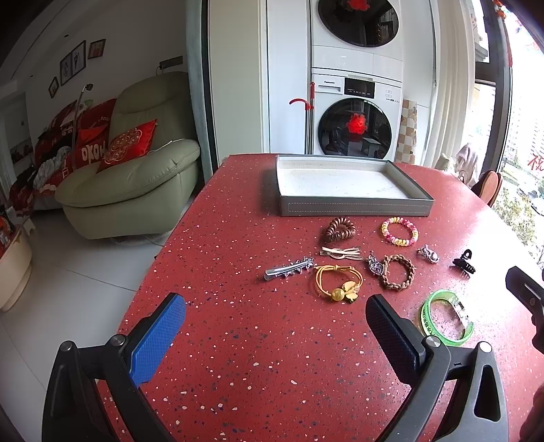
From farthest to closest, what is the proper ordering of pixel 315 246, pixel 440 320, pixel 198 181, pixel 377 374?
pixel 198 181 > pixel 315 246 > pixel 440 320 > pixel 377 374

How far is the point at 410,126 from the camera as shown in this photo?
1164mm

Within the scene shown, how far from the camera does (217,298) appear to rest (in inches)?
8.61

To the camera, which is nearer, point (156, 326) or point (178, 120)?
point (156, 326)

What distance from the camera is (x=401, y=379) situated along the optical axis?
0.057 metres

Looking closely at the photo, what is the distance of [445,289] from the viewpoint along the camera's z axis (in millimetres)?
199

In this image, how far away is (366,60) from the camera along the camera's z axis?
3.053 ft

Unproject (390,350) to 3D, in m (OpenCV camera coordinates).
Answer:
(0.053, 0.056, 0.071)

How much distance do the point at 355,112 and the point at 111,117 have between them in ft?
6.044

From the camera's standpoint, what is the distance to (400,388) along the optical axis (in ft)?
0.388

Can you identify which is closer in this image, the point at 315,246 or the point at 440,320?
the point at 440,320

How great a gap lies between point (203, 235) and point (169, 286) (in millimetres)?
101

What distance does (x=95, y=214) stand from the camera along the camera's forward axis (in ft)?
2.964

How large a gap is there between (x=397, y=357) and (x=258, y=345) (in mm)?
137

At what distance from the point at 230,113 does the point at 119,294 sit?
3.538 feet

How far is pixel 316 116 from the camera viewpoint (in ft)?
3.922

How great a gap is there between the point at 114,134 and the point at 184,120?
659 mm

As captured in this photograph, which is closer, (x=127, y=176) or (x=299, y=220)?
(x=299, y=220)

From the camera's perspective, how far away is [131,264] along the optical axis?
0.998m

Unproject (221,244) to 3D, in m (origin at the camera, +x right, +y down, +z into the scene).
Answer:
(-0.070, 0.033, 0.292)

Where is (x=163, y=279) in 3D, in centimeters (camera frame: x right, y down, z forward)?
(-13.6, 7.1, 23.9)

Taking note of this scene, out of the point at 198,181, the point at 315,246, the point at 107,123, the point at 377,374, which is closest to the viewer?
the point at 377,374

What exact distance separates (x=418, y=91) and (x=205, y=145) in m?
1.525
